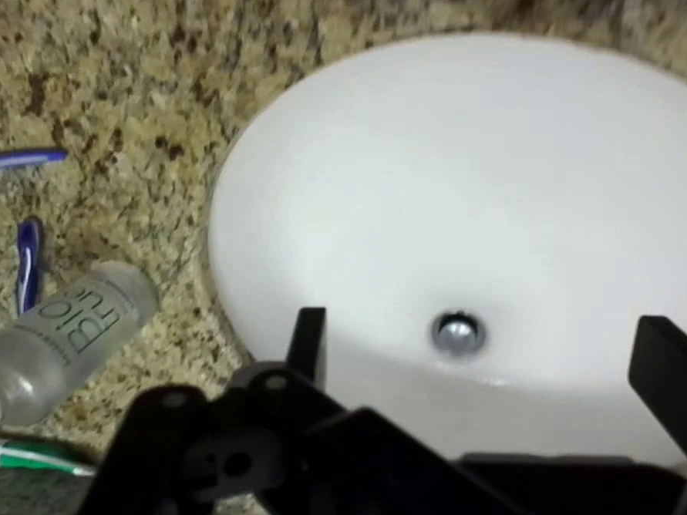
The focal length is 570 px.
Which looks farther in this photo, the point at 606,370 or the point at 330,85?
the point at 606,370

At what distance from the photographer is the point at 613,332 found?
39.0 centimetres

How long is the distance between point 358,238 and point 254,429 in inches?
11.83

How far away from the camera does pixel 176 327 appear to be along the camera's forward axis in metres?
0.460

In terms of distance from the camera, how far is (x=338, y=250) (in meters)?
0.418

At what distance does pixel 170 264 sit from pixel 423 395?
0.226m

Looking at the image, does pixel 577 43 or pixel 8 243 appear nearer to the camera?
pixel 577 43

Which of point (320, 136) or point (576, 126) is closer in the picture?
point (576, 126)

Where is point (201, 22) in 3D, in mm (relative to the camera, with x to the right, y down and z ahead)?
(-86, -143, 354)

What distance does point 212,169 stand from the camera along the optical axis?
1.296 ft

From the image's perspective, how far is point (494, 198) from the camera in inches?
14.81

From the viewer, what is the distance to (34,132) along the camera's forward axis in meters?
0.416

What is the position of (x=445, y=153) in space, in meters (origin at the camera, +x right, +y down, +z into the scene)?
(0.066, -0.067, 0.365)

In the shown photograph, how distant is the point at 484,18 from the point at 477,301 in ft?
0.646

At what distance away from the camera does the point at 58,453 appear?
0.547m

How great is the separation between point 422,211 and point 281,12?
0.152 m

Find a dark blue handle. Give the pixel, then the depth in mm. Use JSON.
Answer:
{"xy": [28, 264], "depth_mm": 454}

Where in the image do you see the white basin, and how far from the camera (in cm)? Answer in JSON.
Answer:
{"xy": [504, 179], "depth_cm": 36.7}

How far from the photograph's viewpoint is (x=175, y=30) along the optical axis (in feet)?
1.180
